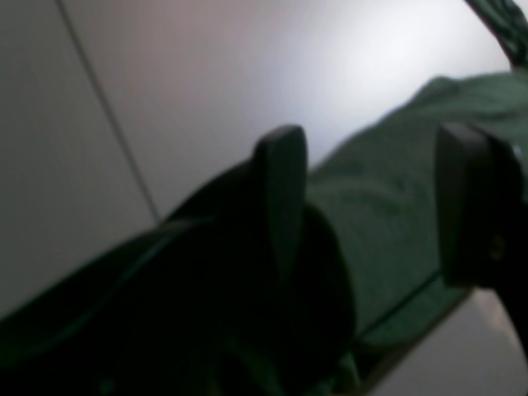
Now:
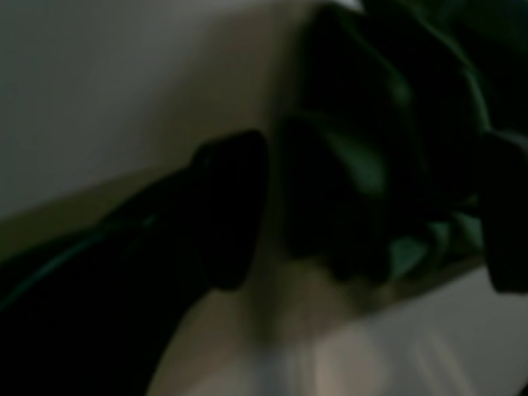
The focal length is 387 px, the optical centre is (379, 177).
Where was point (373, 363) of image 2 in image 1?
out of view
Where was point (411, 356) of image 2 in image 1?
out of view
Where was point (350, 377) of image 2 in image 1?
out of view
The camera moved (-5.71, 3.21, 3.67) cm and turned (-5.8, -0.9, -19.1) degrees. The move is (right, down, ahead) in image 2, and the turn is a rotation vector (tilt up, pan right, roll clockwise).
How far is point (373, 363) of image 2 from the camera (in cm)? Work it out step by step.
Match in image 1: out of view, so can't triangulate
Depth: about 17.5 cm
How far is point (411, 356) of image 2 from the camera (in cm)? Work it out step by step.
Match in image 1: out of view, so can't triangulate
Depth: about 19.2 cm
